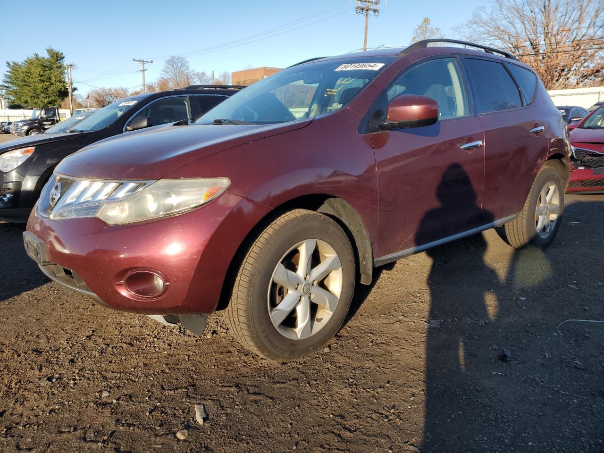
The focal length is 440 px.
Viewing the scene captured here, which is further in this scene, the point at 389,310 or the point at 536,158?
the point at 536,158

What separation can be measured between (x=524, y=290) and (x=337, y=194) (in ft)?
6.28

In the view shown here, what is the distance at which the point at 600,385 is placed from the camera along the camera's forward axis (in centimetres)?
224

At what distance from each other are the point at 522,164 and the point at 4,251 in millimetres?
5006

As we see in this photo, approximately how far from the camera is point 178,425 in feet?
6.47

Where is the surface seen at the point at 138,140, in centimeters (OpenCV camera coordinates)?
(-98, -51, 262)

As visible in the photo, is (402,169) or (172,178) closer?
(172,178)

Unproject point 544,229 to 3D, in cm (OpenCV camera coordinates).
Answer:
(241, 3, 436)

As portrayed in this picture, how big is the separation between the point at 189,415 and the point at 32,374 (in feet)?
3.26

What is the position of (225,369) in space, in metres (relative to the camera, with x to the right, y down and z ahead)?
(-0.43, 0.79, 2.44)

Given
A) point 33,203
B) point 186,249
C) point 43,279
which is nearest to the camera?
point 186,249

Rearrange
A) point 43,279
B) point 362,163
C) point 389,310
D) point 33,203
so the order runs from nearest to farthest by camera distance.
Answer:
point 362,163 < point 389,310 < point 43,279 < point 33,203

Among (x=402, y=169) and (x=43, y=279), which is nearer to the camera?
(x=402, y=169)

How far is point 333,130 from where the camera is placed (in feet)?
8.34

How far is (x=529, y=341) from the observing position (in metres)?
2.68

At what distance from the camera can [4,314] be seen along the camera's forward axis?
308cm

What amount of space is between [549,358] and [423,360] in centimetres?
72

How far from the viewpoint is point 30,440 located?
73.8 inches

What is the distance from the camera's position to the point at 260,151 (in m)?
2.26

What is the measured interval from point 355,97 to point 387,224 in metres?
0.82

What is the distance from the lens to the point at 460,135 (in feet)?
10.5

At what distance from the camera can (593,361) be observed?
246 centimetres

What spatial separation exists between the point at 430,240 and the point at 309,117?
49.2 inches
